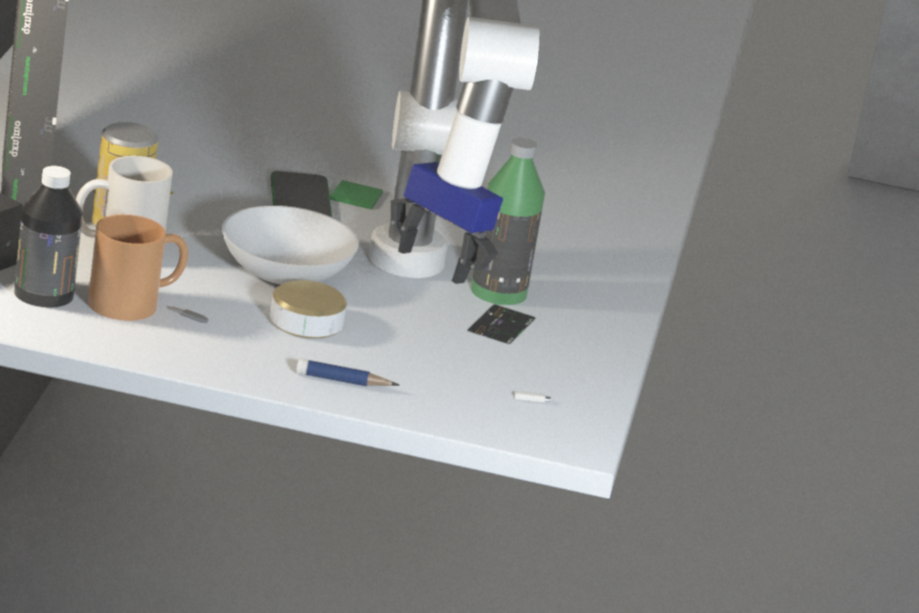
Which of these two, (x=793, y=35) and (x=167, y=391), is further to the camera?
(x=793, y=35)

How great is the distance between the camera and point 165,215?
151.59 inches

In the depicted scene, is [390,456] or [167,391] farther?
[390,456]

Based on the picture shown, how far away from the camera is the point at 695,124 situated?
14.758 ft

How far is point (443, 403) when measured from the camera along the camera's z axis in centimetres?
366.6

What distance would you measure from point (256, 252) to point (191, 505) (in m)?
1.166

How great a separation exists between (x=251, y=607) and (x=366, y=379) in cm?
118.9

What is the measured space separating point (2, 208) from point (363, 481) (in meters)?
1.497

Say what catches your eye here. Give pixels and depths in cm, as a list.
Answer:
- card [502, 324]: 386.2 cm
- tile [356, 194]: 411.3 cm

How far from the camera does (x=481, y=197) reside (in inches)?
140.28

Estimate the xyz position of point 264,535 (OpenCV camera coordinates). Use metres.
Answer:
(-0.290, 0.341, 4.969)

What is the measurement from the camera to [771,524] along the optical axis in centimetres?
523.3

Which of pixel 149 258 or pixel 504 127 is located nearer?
pixel 149 258

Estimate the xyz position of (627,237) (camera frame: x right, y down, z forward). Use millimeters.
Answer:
(208, -86, 4135)

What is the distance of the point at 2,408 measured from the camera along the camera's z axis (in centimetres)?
500.5

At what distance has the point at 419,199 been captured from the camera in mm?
3605

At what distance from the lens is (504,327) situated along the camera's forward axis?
3857mm

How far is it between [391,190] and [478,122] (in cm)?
61.7
